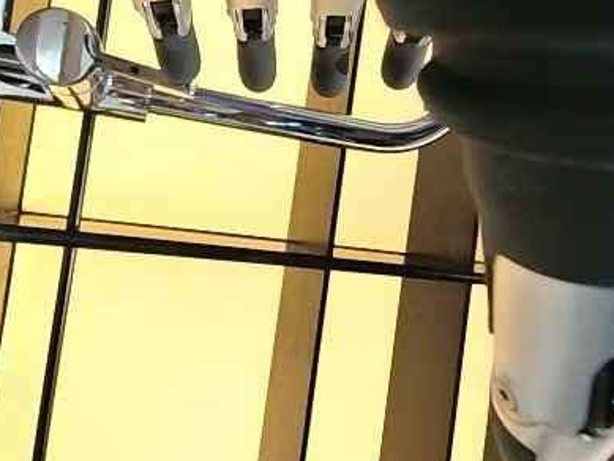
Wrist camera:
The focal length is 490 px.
<question>Give me the range from the camera to the spot at pixel (392, 3). Report lengths in inches.</question>
<answer>2.5 inches</answer>
<question>How far into the scene is the spot at pixel (613, 264), counting from the camera (inches)?</question>
<answer>2.6 inches</answer>
<question>How far away does the spot at pixel (512, 180) sit from the point where this was shot (inches)?</question>
<answer>2.6 inches</answer>
<question>how about the spot at pixel (603, 92), is it farther than 1 inch from the camera</question>
<answer>yes</answer>
<question>What's the depth of the spot at pixel (562, 264) in this frame (inches)?</question>
<answer>2.7 inches</answer>
<question>How far away does the spot at pixel (436, 41) sit from the point where this was shot (inches)?</question>
<answer>2.5 inches</answer>
<question>What is the depth value of the spot at pixel (548, 379) (inches)?</question>
<answer>3.0 inches</answer>
<question>How far is the spot at pixel (613, 264) to the spot at pixel (392, 3) (inches)?</question>
<answer>1.7 inches</answer>
